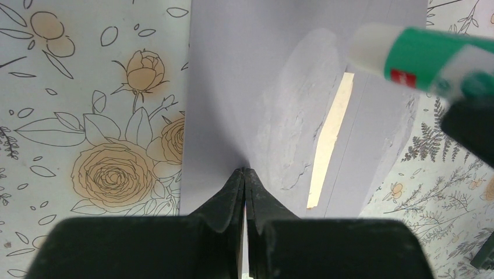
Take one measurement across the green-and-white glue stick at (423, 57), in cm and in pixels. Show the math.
Physical size ≈ 1.9 cm
Opposite edges: (419, 89), (428, 30)
Size in pixels = √((428 − 419)² + (89 − 30)²) = 60 px
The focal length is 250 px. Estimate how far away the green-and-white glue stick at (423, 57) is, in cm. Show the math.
Distance = focal length × physical size / size in pixels = 250 × 1.9 / 60 = 7.9 cm
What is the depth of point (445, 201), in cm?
24.5
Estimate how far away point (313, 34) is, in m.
0.13
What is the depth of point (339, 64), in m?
0.15
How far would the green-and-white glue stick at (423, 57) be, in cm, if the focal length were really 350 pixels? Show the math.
Distance = focal length × physical size / size in pixels = 350 × 1.9 / 60 = 11.1 cm
